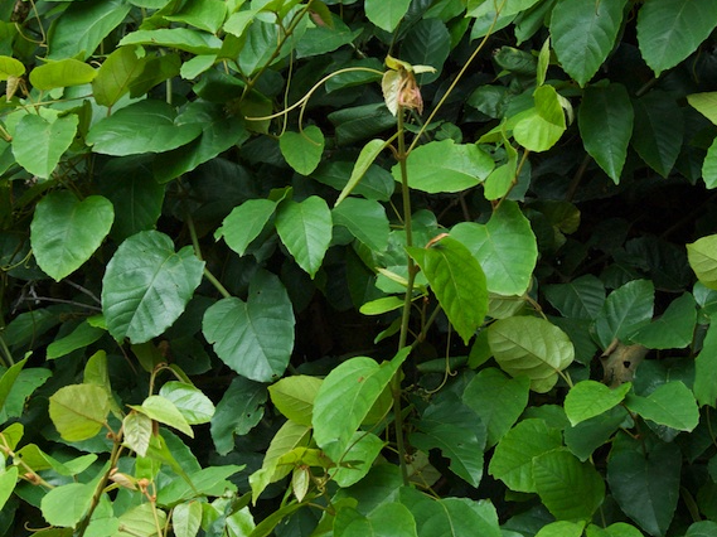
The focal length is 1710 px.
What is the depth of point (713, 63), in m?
1.51
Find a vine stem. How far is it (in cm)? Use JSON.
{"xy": [410, 288], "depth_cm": 128.0}
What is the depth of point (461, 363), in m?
1.46
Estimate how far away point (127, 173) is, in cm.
151.0
